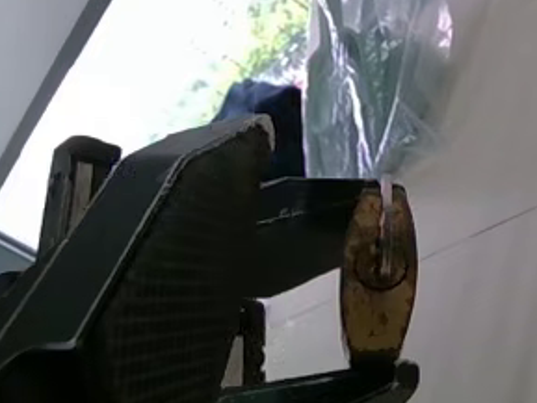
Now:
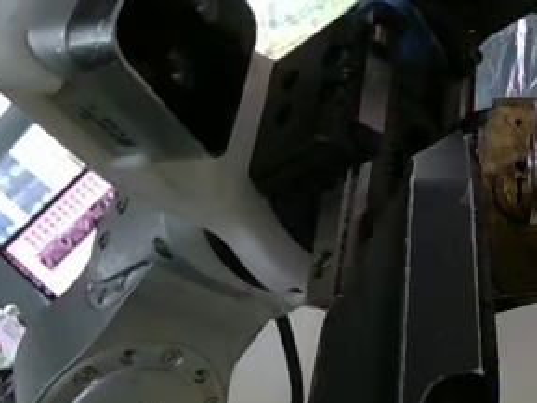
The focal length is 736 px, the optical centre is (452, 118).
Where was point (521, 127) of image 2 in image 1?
moved
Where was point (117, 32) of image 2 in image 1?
out of view
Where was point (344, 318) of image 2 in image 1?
on the gripper
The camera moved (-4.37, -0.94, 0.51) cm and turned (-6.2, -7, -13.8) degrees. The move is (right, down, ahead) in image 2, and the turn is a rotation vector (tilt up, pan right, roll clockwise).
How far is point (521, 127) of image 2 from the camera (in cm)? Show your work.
Match in image 1: it moved, so can't triangulate
Depth by eye ~ 9.8 cm
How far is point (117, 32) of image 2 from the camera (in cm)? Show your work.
Match in image 1: out of view, so can't triangulate
Depth by eye ~ 11.8 cm
